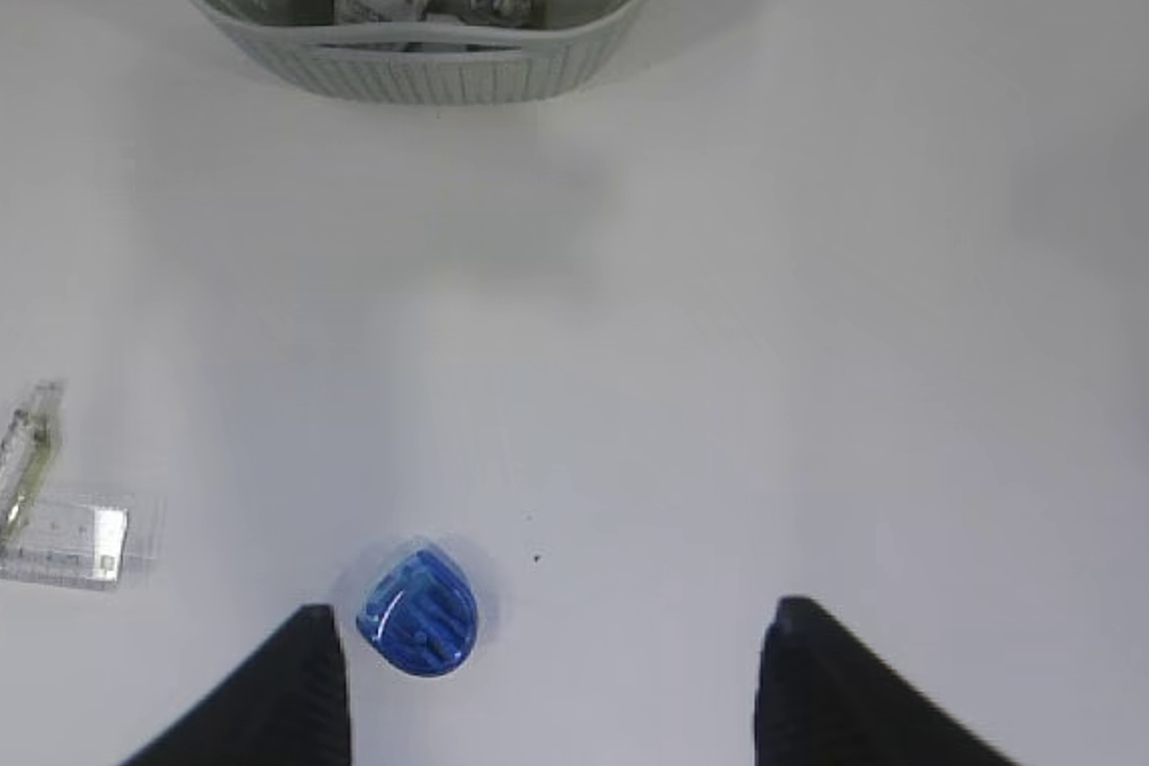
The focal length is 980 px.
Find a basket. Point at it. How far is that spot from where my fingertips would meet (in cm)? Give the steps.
Where the fingertips would meet: pixel (547, 629), depth ≈ 12.1 cm
Basket: pixel (359, 63), depth ≈ 29.3 cm
Forward = object depth − fingertip depth = 29.3 − 12.1 = 17.2 cm
Right of the fingertips ≈ -5.7 cm
Down from the fingertips ≈ -13.2 cm
Straight-line distance = √(forward² + right² + down²) = √(17.2² + (-5.7)² + (-13.2)²) = 22.4 cm
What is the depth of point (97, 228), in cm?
36.7
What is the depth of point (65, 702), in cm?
36.1
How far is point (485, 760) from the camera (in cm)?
36.6
